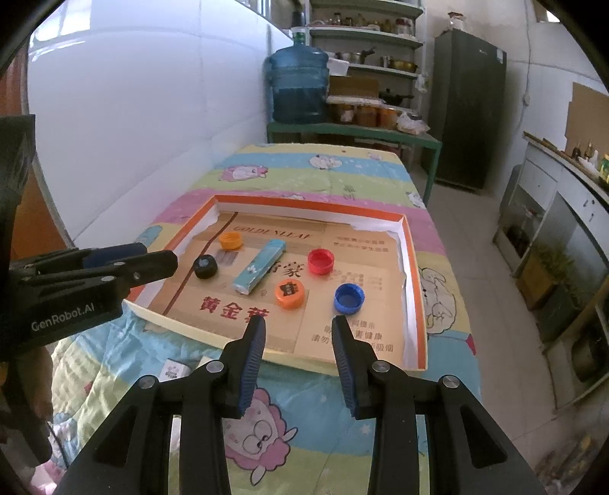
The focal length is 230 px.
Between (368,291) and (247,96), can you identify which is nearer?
(368,291)

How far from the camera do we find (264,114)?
2.879ft

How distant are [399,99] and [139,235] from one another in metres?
2.203

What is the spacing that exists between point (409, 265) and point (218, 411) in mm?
250

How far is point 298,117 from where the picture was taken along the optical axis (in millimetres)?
922

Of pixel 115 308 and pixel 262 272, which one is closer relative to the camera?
pixel 115 308

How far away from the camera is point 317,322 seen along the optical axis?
0.222m

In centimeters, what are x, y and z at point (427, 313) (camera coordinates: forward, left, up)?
(22.5, -13.8, -5.8)

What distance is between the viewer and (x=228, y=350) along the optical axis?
0.290ft

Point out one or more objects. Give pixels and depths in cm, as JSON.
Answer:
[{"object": "blue cap", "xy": [349, 297], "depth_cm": 23.8}, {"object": "black cap", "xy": [204, 265], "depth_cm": 25.9}, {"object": "red cap", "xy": [321, 261], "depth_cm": 27.1}, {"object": "light blue lighter", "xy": [259, 267], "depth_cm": 25.6}, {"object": "open orange cap", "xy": [230, 240], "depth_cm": 28.8}, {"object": "shallow cardboard tray", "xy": [413, 267], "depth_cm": 23.9}]

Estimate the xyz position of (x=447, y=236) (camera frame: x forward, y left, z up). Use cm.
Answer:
(119.6, -87.1, 14.4)

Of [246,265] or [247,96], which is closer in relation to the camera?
[246,265]

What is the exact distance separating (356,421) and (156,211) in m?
0.458

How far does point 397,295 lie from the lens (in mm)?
242

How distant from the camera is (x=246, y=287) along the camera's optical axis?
23.7 cm

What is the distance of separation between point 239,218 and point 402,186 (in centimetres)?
34.8

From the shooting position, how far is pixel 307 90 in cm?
85.4

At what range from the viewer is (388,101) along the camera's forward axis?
162.7 centimetres
